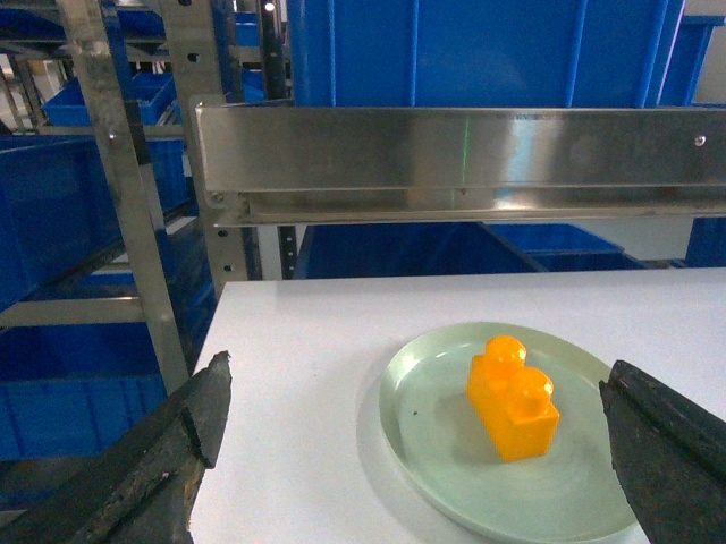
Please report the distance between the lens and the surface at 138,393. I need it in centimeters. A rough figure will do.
It's about 80 centimeters away.
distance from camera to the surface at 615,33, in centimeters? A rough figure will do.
Its depth is about 37 centimeters.
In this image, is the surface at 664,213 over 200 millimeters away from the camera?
yes
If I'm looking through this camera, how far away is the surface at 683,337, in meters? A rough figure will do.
Close to 0.40 meters.
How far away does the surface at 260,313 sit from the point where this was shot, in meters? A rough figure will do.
Somewhere near 0.43 meters.
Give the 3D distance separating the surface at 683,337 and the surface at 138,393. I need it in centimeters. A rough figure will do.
Roughly 81 centimeters in a straight line.
